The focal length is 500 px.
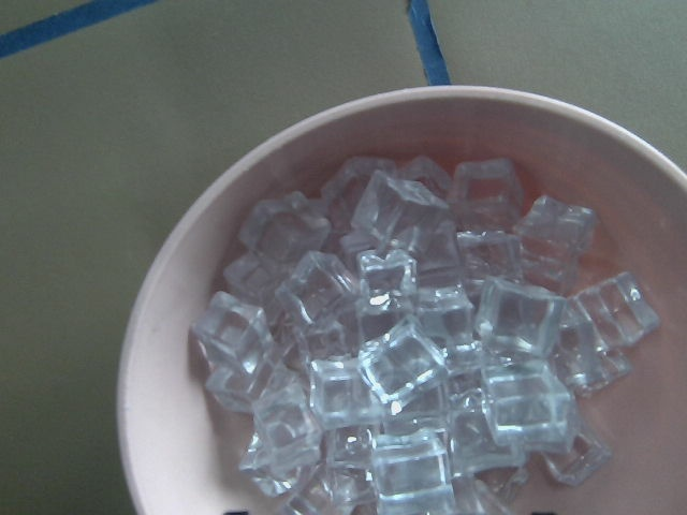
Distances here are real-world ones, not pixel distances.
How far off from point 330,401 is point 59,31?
21.5 centimetres

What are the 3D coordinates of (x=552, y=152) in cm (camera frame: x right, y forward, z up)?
(6.9, 16.4, 3.4)

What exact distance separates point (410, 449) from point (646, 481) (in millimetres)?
92

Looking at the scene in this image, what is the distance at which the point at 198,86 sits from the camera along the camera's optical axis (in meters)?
0.238

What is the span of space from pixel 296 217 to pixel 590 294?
4.57 inches

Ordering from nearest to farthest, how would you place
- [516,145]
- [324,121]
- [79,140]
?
[324,121]
[516,145]
[79,140]

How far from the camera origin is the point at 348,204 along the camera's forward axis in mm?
184

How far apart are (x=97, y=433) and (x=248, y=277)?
0.145 metres

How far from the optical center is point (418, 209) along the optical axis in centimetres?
17.6

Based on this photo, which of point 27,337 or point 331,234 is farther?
point 27,337

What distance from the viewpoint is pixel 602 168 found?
15.7cm

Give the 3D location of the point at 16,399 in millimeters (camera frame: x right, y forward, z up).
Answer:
(-171, 258, -75)

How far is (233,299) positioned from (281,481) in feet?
0.256

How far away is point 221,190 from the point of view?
144 mm

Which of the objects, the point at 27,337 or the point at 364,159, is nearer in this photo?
the point at 364,159

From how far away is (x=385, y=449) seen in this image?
18.8cm

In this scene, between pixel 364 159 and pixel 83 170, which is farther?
pixel 83 170

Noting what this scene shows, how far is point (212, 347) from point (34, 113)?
154mm

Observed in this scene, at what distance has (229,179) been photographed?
0.470 ft

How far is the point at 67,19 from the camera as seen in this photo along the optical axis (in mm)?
236

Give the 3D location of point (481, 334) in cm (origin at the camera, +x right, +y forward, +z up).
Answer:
(5.1, 18.6, -2.9)

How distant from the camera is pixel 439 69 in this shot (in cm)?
23.3

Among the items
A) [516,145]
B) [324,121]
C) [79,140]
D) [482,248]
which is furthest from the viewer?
[79,140]
